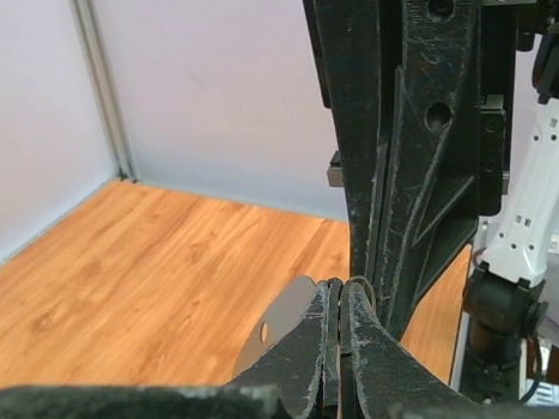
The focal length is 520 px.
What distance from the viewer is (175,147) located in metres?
1.057

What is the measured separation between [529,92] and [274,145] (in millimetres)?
445

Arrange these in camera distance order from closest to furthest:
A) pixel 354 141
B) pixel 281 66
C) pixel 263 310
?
1. pixel 354 141
2. pixel 263 310
3. pixel 281 66

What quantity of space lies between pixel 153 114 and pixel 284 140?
0.268 metres

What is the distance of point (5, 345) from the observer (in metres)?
0.718

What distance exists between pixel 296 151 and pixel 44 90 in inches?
16.98

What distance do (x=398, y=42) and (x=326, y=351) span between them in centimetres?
11.0

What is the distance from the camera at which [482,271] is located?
56.2cm

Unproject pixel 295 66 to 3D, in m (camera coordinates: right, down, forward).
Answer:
(0.028, -0.235, 0.868)

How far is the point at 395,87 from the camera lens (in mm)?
166

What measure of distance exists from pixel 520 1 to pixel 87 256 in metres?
0.818

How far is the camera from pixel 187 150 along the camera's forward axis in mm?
1049

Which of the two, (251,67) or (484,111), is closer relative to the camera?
(484,111)

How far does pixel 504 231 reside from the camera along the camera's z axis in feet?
1.762

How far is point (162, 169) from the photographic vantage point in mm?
1101

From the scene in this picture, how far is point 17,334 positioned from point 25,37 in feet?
1.519

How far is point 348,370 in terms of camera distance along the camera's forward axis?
0.275ft

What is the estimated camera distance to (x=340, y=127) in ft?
0.569

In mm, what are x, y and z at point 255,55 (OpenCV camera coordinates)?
(-37, -256, 887)

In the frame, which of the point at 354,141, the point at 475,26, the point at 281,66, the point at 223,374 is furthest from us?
the point at 281,66

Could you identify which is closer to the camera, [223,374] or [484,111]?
[484,111]

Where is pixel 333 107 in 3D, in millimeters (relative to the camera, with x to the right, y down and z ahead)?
(18, -34, 174)

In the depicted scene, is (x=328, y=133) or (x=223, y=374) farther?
(x=328, y=133)
